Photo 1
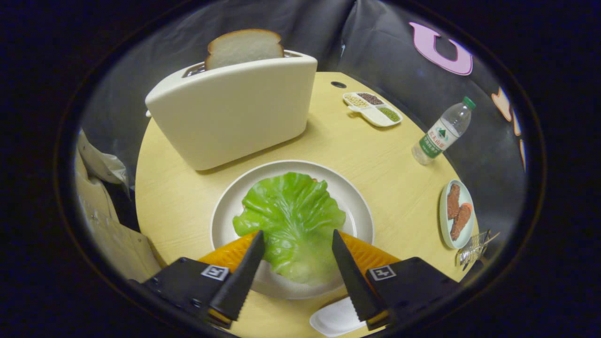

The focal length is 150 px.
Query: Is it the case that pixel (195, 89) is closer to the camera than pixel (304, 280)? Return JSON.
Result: {"value": true}
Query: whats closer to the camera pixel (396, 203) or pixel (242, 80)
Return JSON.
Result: {"value": "pixel (242, 80)"}
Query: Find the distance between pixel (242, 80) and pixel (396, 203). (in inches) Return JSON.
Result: {"value_in": 11.7}
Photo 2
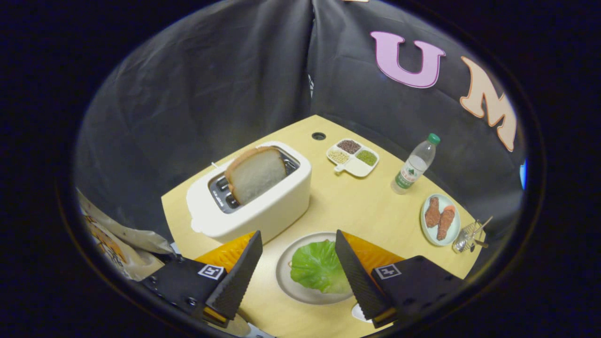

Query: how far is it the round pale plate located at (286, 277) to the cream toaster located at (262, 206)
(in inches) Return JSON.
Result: {"value_in": 7.2}
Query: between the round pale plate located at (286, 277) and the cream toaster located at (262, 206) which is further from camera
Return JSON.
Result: {"value": "round pale plate"}
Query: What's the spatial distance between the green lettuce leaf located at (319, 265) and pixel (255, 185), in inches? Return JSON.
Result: {"value_in": 8.3}
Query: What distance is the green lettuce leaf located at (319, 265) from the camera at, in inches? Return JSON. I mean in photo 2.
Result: {"value_in": 9.8}
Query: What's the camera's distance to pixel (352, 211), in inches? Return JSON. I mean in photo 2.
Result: {"value_in": 14.5}
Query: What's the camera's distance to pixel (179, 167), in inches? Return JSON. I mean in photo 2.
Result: {"value_in": 21.4}
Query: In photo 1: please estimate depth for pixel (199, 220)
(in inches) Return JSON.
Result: {"value_in": 6.8}
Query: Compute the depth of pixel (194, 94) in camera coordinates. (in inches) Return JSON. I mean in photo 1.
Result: {"value_in": 3.5}
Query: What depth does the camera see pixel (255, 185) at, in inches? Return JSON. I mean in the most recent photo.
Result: {"value_in": 8.2}
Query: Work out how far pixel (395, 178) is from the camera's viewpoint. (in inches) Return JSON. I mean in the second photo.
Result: {"value_in": 15.9}
